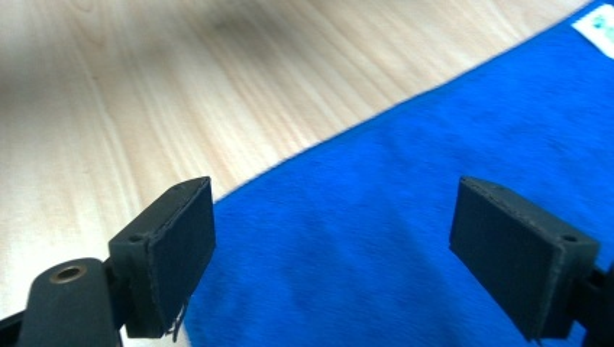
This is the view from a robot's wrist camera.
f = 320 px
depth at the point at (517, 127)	6 inches.
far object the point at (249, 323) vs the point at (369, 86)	The point at (369, 86).
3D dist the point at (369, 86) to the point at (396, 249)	4 inches.
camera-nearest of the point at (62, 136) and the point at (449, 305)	The point at (449, 305).
